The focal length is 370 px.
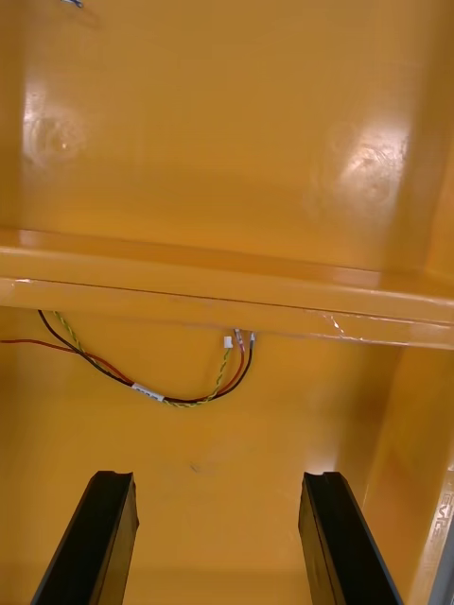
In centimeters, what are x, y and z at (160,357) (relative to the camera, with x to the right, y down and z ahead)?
(-4.2, 4.0, 26.7)

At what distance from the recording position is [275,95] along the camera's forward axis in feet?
0.78

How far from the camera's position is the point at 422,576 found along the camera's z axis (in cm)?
25.9

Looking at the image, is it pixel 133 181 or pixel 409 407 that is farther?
pixel 409 407

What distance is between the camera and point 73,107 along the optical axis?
22.8 cm

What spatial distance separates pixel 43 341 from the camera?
0.26m

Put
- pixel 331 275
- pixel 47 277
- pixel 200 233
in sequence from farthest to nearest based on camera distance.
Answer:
1. pixel 200 233
2. pixel 331 275
3. pixel 47 277

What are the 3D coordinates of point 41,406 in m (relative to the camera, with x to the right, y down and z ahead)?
(-0.128, 0.076, 0.267)

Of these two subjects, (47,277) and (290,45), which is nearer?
(47,277)

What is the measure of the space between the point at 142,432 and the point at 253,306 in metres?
0.14

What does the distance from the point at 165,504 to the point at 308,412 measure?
134 millimetres

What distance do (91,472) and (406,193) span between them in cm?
30.7

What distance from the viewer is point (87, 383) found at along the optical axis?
0.27 meters

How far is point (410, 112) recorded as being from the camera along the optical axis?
0.25m

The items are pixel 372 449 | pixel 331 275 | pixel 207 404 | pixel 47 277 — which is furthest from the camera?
pixel 372 449

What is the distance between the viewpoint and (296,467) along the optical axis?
0.974ft

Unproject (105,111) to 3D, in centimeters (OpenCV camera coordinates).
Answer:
(-7.0, -11.9, 23.0)

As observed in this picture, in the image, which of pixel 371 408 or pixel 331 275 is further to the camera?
pixel 371 408

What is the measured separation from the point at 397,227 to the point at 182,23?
193 mm

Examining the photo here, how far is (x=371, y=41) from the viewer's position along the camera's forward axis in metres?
0.23

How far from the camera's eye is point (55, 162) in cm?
23.4

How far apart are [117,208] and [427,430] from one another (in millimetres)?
256

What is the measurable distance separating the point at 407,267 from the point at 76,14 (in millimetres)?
269
